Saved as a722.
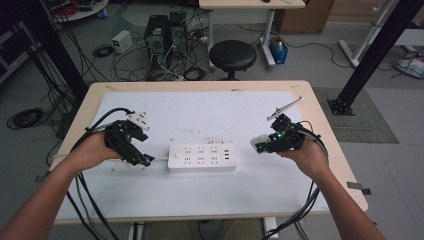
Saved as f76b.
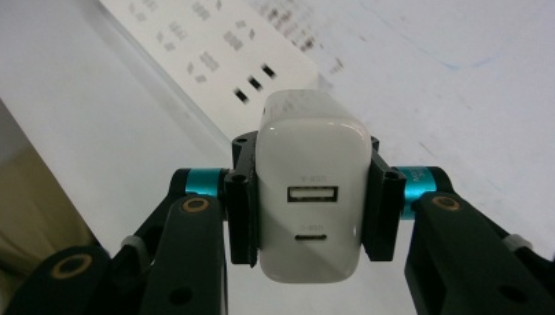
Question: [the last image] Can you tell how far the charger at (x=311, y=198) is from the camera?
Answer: around 8.9 centimeters

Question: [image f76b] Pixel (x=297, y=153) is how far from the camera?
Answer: around 8.5 centimeters

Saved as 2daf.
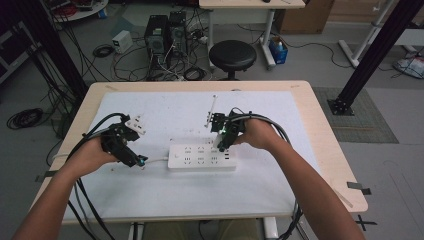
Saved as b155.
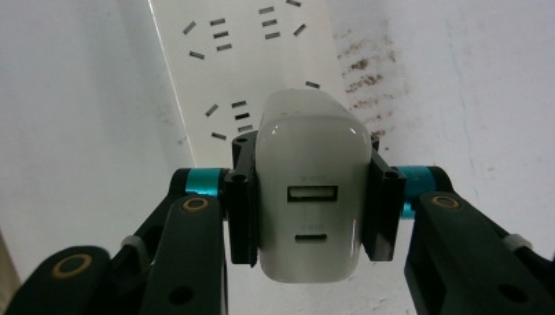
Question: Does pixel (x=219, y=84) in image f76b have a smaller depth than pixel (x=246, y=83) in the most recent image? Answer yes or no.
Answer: no

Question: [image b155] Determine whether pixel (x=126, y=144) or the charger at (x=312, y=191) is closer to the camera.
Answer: the charger at (x=312, y=191)

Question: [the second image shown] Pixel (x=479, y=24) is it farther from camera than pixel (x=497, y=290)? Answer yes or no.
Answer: yes

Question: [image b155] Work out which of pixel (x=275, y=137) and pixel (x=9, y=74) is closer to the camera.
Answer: pixel (x=275, y=137)

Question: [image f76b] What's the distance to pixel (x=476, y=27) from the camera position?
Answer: around 24.9 centimeters

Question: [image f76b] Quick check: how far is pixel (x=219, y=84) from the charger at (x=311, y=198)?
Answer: around 16.4 centimeters

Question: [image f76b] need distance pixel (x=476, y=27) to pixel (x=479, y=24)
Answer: around 0.4 centimeters

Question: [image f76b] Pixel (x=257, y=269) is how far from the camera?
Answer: around 22.0 centimeters

